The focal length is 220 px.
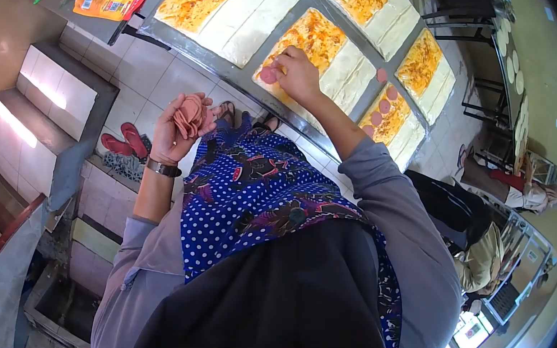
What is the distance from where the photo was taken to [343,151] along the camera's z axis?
393 millimetres

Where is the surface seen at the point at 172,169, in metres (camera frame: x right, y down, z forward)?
(-0.185, -0.008, 0.356)

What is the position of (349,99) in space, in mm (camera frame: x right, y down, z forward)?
(184, -189, 523)

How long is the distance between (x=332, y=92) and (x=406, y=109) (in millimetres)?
273

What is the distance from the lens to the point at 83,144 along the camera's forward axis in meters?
0.88

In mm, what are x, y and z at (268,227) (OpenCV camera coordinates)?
(-8, 47, 191)

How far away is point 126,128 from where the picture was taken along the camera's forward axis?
3.518 feet

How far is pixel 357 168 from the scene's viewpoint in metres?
0.38

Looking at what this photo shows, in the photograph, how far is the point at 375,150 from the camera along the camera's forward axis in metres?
0.35

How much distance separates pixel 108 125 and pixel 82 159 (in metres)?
0.28

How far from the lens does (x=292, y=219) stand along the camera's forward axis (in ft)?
0.64

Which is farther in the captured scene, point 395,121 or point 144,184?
point 395,121

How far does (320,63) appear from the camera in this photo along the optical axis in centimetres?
47.3

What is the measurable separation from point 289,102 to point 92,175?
4.285 feet

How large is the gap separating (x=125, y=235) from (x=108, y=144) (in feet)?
3.77

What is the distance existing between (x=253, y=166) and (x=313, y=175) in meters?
0.10

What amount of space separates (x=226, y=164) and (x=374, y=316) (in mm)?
277

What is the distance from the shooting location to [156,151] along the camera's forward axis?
0.34 meters

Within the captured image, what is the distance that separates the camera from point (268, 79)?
45.7 cm
